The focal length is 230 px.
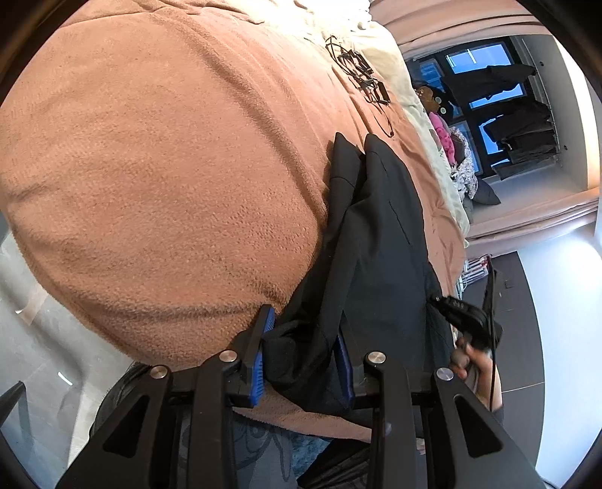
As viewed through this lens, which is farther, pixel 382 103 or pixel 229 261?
pixel 382 103

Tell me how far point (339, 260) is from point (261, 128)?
0.358 feet

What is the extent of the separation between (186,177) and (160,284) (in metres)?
0.052

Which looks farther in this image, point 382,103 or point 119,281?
point 382,103

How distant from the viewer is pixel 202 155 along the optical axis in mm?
107

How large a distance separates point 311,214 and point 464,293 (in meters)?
2.263

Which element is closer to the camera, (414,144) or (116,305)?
(116,305)

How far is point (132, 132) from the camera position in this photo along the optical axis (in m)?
0.076

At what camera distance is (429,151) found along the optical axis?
3.122 feet

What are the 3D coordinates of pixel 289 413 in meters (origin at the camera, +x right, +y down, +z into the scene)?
(-0.006, 0.102, 0.123)

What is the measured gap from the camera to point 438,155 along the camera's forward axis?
102.9cm

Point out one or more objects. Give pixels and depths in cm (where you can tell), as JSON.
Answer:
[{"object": "black garment", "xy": [380, 240]}, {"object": "bed", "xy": [158, 180], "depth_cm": 8.6}]

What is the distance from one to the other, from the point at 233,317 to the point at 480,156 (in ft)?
9.863

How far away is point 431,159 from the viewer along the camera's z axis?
3.148 ft

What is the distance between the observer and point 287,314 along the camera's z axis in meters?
0.122

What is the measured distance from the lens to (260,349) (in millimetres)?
86

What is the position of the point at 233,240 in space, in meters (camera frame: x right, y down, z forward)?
(-0.033, -0.007, 0.113)

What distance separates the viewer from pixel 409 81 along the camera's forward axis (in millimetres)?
822
